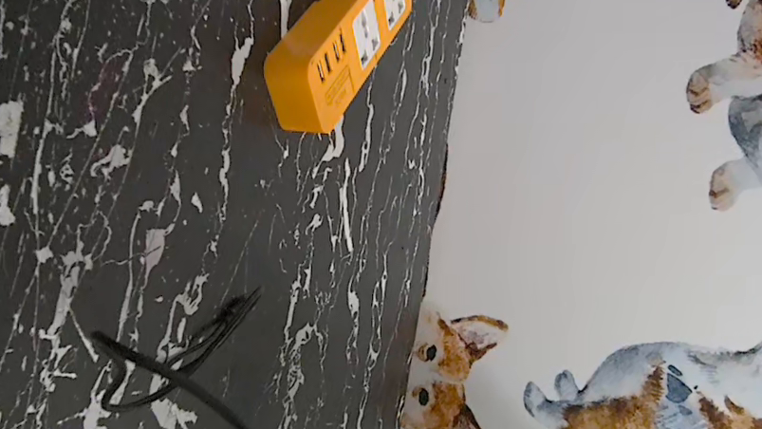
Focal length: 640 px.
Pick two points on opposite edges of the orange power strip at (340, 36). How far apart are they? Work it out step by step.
Physical span ≈ 5.9 cm
Edges: (305, 12), (378, 62)
Span in the image = √((378 - 305)² + (62 - 12)²) = 88 px
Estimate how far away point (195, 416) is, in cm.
36.1
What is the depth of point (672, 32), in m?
0.697
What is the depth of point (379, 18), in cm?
43.9
